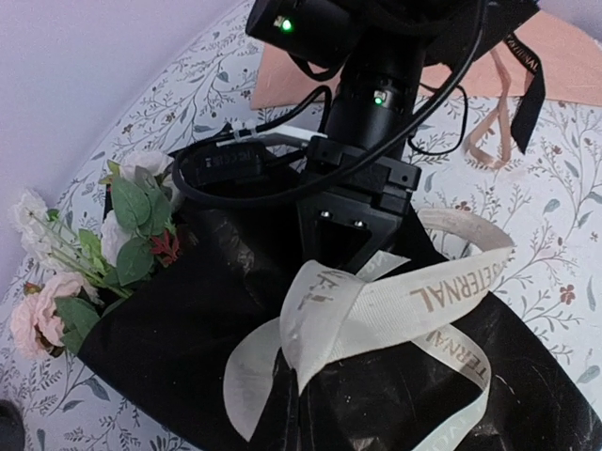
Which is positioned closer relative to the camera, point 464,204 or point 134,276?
point 134,276

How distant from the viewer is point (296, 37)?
0.164m

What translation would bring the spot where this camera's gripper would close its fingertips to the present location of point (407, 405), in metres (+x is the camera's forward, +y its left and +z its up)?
(0.084, -0.071, -0.068)

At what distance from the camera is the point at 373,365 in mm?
190

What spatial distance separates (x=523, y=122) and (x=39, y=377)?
24.30 inches

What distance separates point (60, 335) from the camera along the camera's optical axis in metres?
0.229

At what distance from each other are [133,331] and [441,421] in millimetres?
222

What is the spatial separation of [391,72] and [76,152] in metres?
0.443

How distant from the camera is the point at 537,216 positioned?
234 mm

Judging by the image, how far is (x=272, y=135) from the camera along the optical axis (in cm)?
19.4

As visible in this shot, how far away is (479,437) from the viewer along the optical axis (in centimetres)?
15.4

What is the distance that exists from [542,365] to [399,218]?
0.134 m

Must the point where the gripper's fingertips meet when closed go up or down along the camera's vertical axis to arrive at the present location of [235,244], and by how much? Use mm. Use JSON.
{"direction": "up", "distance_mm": 36}

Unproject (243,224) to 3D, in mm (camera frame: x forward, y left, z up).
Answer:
(213, 37, -2)

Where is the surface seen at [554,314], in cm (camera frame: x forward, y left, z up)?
(19.6, -20.9, -7.6)

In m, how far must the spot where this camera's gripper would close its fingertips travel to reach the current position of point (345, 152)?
0.119

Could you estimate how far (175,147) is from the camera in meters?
0.356

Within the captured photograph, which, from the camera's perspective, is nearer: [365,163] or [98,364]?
[365,163]

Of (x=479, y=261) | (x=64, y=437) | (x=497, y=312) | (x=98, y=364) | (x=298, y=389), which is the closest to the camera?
(x=298, y=389)

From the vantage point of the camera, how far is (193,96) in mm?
396

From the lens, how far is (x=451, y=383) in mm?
174

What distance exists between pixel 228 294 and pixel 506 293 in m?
0.216

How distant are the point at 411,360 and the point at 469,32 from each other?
0.204 meters

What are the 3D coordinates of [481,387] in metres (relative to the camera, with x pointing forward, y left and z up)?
(0.163, -0.116, -0.106)

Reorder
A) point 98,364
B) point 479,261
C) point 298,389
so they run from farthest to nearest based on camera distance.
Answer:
point 98,364 > point 479,261 > point 298,389

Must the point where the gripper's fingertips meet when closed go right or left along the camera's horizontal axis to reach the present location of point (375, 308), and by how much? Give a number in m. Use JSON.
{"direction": "right", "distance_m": 0.031}
